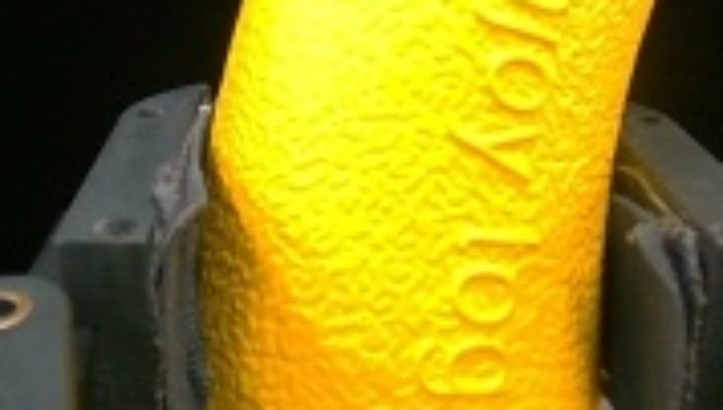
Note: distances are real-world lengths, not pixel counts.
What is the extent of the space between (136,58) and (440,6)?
1.012 metres

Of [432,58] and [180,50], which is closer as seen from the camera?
[432,58]

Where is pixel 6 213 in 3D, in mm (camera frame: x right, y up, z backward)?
(-443, -10, -1084)

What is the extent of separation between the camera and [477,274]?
79mm

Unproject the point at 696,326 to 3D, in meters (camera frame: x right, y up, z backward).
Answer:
(0.028, -0.010, -0.078)

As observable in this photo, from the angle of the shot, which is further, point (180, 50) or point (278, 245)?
point (180, 50)

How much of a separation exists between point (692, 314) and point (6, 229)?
1121mm

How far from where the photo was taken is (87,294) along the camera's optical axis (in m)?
0.074

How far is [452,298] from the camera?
3.10 inches

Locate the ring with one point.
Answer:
[432,127]

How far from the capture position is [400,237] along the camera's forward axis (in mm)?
78

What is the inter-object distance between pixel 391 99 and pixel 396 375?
0.079ft

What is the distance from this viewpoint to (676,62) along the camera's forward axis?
1299mm

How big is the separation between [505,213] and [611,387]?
0.078 ft

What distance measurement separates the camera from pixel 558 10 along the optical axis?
0.077 m

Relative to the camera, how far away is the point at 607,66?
80mm

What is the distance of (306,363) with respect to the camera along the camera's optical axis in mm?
81
